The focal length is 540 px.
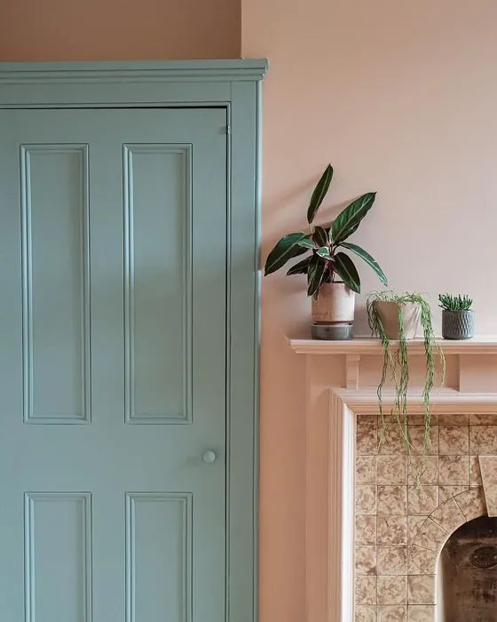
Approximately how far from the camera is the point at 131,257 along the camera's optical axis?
67.6 inches

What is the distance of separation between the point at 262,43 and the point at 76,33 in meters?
0.76

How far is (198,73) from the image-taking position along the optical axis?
167 centimetres

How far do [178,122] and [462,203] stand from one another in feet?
3.04

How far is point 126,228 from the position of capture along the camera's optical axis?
1.71m

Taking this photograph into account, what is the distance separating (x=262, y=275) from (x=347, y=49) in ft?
2.46

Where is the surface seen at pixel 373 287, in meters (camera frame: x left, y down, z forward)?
(-0.39, -0.07, 1.71)

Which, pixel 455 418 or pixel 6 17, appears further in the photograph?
pixel 6 17

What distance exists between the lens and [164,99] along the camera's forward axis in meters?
1.68

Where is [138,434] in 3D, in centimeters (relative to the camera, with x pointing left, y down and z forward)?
(35, 39, 172)

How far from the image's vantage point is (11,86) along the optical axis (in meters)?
1.70

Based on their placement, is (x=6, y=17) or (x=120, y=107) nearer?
(x=120, y=107)

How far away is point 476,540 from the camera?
1.81m

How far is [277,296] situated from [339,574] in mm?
863

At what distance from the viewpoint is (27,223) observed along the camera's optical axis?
1.73m

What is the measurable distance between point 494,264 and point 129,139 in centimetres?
121

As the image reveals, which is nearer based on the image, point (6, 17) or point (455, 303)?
point (455, 303)

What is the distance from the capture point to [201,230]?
1700 mm

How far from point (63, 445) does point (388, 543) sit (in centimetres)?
107

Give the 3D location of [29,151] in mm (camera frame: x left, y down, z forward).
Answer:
(693, -505, 1720)

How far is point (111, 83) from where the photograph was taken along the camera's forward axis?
5.53 feet
